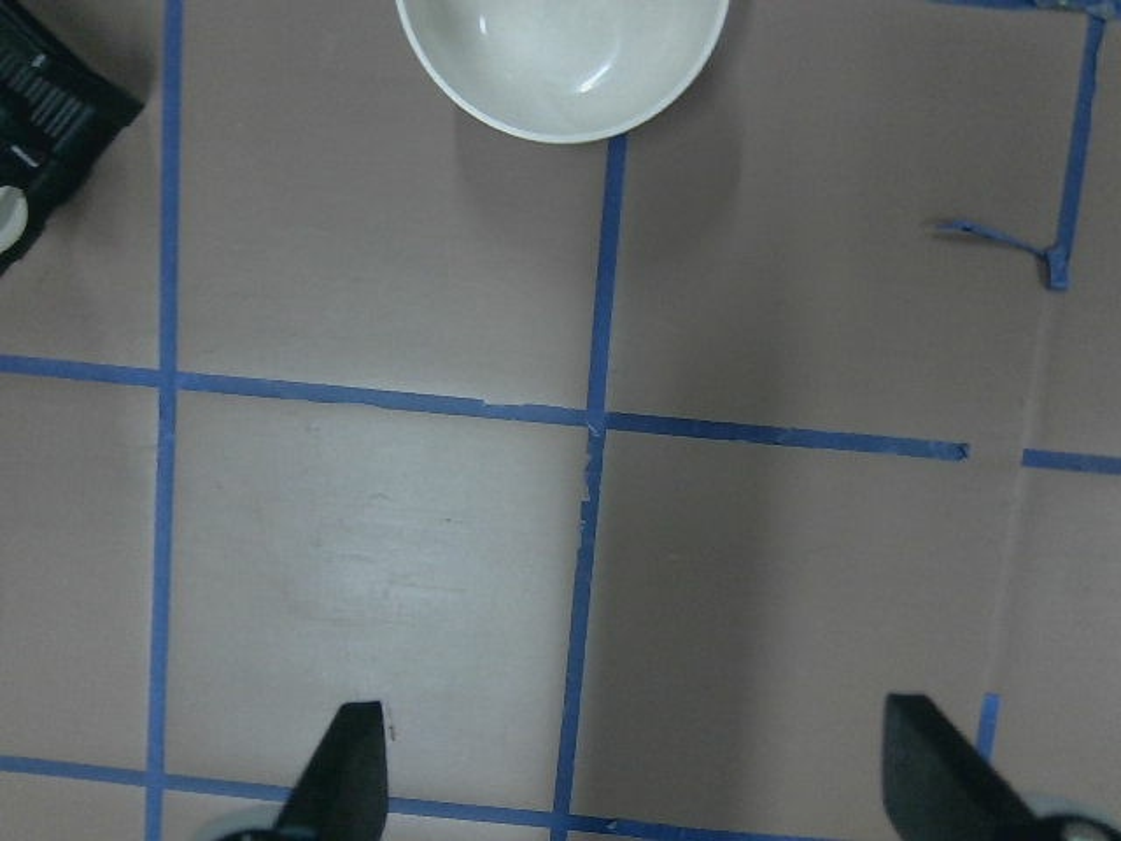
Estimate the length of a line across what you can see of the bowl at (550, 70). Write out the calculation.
Physical size ≈ 12.3 cm
Opposite edges: (428, 71), (699, 71)
Size in pixels = 699 − 428 = 271 px
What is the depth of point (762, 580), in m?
0.462
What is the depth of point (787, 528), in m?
0.458
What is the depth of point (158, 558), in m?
0.466
